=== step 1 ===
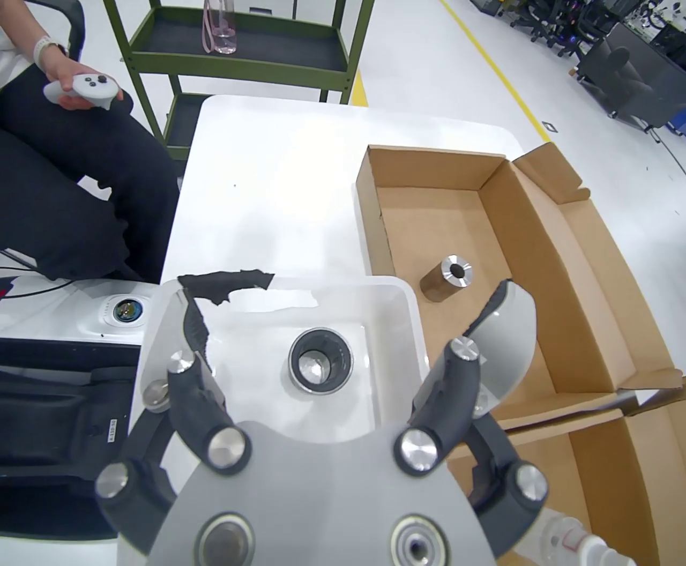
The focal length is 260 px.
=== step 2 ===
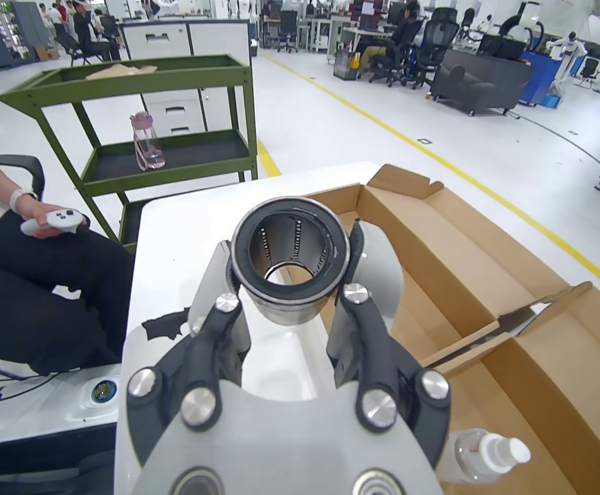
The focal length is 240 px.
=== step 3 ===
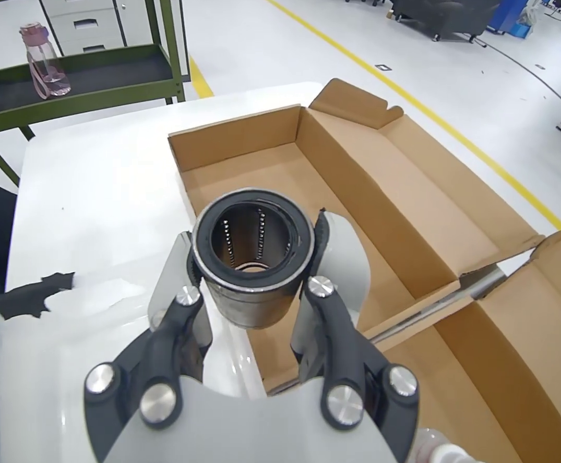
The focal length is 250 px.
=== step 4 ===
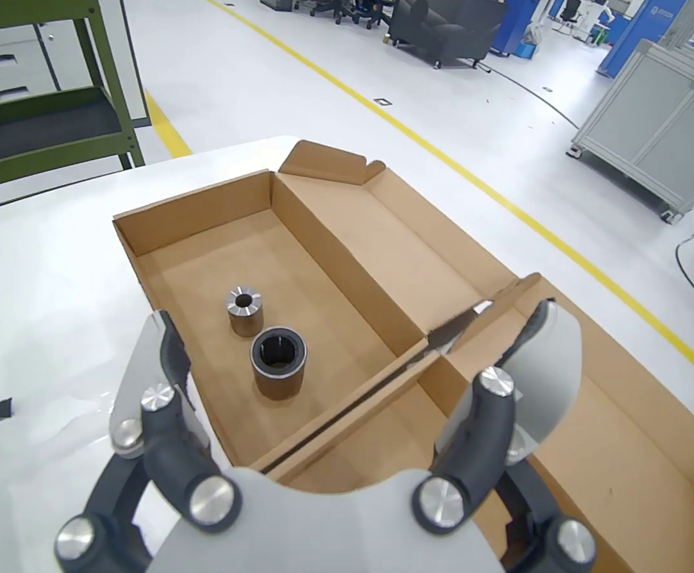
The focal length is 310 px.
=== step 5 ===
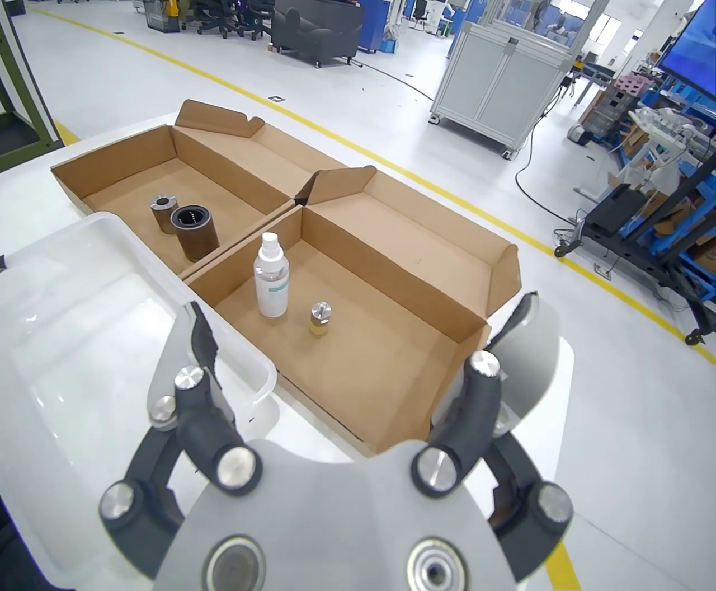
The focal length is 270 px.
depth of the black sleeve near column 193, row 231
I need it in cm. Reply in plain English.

Seen from the camera, the black sleeve near column 193, row 231 lies at a depth of 35.5 centimeters.

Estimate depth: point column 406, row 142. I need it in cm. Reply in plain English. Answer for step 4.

The distance from the camera to point column 406, row 142 comes out to 182.8 centimeters.

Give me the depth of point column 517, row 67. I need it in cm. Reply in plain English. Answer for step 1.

The range from the camera to point column 517, row 67 is 208.4 centimeters.

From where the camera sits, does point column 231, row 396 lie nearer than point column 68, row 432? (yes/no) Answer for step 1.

Yes.

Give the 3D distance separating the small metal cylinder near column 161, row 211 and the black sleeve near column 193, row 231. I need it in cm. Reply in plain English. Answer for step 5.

The distance from the small metal cylinder near column 161, row 211 to the black sleeve near column 193, row 231 is 8.4 centimeters.

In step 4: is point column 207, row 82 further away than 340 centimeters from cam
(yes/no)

No.

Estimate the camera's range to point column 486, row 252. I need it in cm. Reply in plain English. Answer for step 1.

The distance from the camera to point column 486, row 252 comes out to 35.3 centimeters.

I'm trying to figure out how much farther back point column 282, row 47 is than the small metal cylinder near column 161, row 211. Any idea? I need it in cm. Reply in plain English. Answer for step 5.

Along the viewing axis, point column 282, row 47 lies beyond the small metal cylinder near column 161, row 211 by 261.5 centimeters.

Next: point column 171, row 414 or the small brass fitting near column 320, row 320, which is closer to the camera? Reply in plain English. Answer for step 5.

Of point column 171, row 414 and the small brass fitting near column 320, row 320, the lower depth value goes to point column 171, row 414.

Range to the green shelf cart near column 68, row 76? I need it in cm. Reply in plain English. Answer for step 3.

The green shelf cart near column 68, row 76 sits 80.9 centimeters from the camera.

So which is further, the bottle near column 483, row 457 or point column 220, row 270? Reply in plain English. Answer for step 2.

For the bottle near column 483, row 457 versus point column 220, row 270, the deeper object is the bottle near column 483, row 457.

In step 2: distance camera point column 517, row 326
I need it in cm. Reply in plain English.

Point column 517, row 326 is at a depth of 27.0 centimeters.

